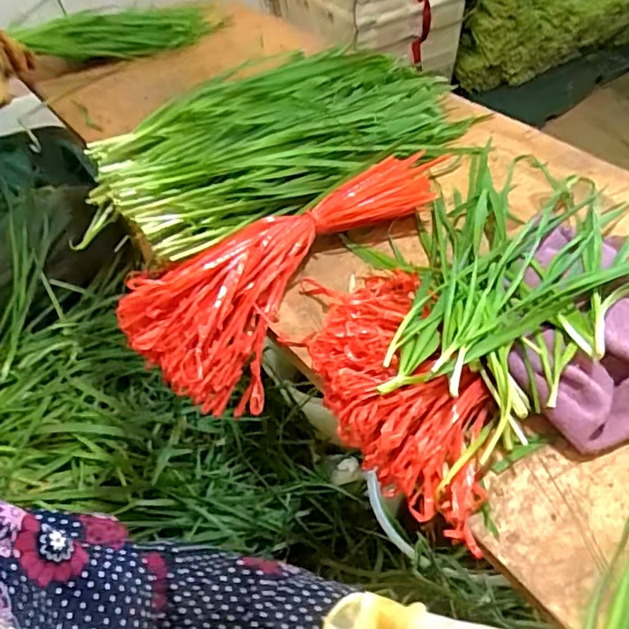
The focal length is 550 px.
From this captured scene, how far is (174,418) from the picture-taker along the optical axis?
2.571ft

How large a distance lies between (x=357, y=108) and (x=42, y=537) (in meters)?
0.639

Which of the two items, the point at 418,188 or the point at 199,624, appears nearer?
the point at 199,624

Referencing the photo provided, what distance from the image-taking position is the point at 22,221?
0.916 m

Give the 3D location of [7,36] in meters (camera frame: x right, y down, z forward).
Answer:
(-0.451, -0.408, 0.811)

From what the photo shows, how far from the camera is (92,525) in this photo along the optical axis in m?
0.341

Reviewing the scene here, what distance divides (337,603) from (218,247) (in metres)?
0.330

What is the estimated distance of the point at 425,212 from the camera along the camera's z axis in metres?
0.614

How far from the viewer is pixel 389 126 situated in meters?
0.714

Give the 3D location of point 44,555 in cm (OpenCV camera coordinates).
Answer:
(-13.1, 11.7, 26.9)

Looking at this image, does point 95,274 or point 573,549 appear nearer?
point 573,549

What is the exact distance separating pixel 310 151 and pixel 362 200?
0.106 m

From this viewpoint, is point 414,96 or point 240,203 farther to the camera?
point 414,96

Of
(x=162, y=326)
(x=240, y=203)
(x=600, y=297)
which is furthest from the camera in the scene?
(x=240, y=203)

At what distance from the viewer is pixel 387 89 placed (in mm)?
781

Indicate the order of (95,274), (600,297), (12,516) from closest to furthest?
1. (12,516)
2. (600,297)
3. (95,274)

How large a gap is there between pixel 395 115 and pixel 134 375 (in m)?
0.532

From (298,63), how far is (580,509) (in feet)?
2.481

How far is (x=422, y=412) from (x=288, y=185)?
1.000 ft

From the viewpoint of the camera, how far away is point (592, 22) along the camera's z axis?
84.36 inches

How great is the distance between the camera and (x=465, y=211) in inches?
24.29

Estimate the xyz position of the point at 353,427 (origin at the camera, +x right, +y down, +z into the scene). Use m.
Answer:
(0.029, 0.084, 0.411)

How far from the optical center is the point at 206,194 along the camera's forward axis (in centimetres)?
57.9
